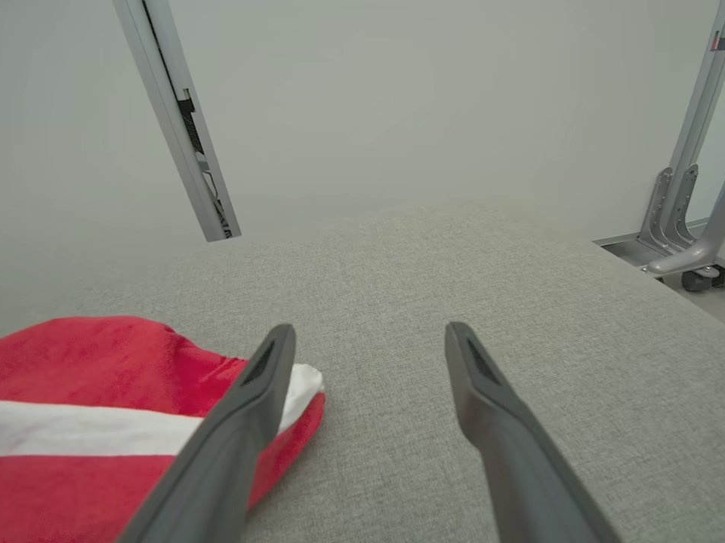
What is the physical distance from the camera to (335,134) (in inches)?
24.12

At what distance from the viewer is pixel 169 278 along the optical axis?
1.116 ft

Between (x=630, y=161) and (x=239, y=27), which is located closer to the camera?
(x=239, y=27)

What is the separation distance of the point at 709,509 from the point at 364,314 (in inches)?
7.69

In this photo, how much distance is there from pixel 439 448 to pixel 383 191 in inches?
21.98

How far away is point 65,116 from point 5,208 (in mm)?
194

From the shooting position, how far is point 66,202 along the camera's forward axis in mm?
591

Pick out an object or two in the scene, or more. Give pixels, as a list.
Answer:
- garment (33, 421)

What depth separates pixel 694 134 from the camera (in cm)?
70.2

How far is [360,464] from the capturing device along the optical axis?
17.4 cm

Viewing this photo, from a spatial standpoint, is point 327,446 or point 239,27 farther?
point 239,27

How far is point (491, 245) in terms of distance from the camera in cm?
34.0

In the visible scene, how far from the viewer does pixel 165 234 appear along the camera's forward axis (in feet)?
2.132

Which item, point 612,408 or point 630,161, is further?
point 630,161

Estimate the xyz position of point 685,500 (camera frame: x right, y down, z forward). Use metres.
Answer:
(0.129, 0.092, 0.143)

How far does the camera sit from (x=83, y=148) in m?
0.555

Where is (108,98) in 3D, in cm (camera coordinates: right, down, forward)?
(-36.4, -24.9, 52.4)

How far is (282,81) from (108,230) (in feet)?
1.266
